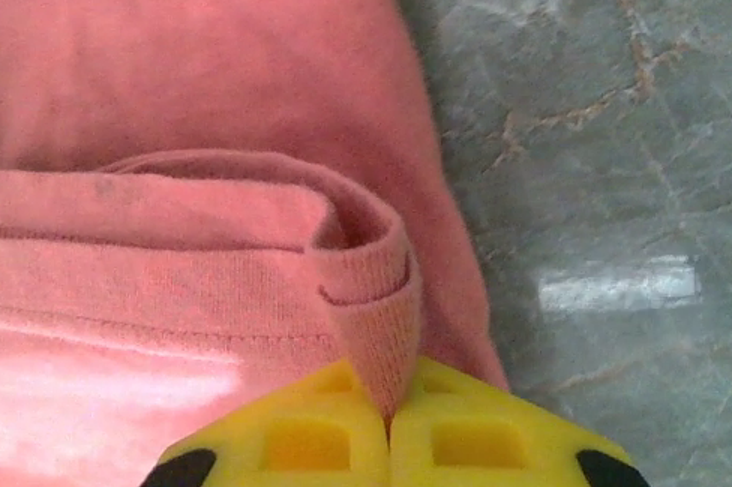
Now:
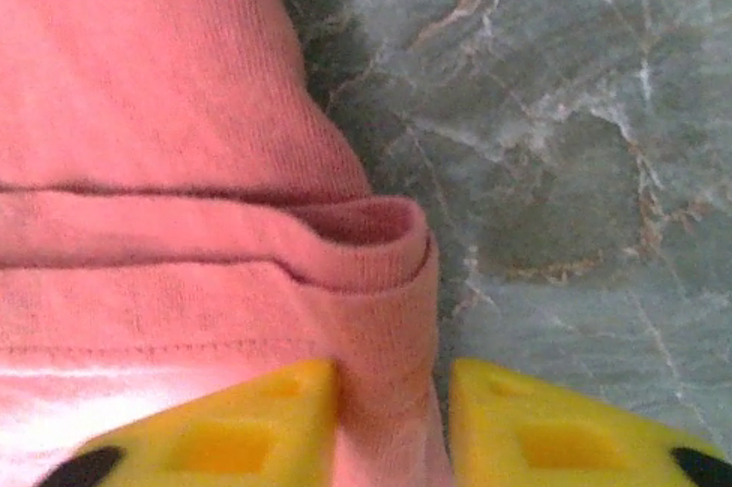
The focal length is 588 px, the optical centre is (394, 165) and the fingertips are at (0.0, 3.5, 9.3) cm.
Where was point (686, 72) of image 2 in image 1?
out of view
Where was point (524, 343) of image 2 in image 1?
[552, 188]
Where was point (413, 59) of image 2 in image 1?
out of view
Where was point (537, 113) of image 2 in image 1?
out of view
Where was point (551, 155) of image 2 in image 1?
[562, 16]
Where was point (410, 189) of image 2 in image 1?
[457, 56]
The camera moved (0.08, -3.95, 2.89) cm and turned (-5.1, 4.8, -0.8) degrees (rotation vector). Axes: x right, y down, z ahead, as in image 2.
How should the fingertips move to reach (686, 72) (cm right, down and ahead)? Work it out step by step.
Same point in image 1: out of view, so can't triangulate
Estimated depth: about 8.1 cm
Right of the camera = (x - centre x) * depth / focal length = (686 - 394) * 8.1 / 588 = 4.0 cm
Down from the camera = (y - centre y) * depth / focal length = (72 - 165) * 8.1 / 588 = -1.3 cm
From the fingertips = (right, down, depth) - fingertips = (4.0, -1.3, 8.1) - (0.0, 3.5, 9.3) = (4.0, -4.8, -1.2) cm
Between the fingers? no
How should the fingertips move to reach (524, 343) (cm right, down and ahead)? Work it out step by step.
Same point in image 1: (552, 188)
Lens distortion: small
Corrected for the turn = (552, 188) rotated by (5.1, -4.8, 0.8) degrees = (500, 137)
Disparity in y = 137 - 343 = -206 px
Pixels from centre = 137 - 165 = -28 px
Depth = (focal length * move down - pixels from centre * move ahead) / disparity = (588 * (-3.95) - (-28) * 2.89) / (-206) = (-2322.6 - (-80.92)) / (-206) = -2241.68 / (-206) = 10.9 cm
Right of the camera = (x - centre x) * depth / focal length = (524 - 394) * 10.9 / 588 = 2.4 cm
Down from the camera = (y - centre y) * depth / focal length = (343 - 165) * 10.9 / 588 = 3.3 cm
From the fingertips = (right, down, depth) - fingertips = (2.4, 3.3, 10.9) - (0.0, 3.5, 9.3) = (2.4, -0.2, 1.6) cm
Between the fingers? maybe
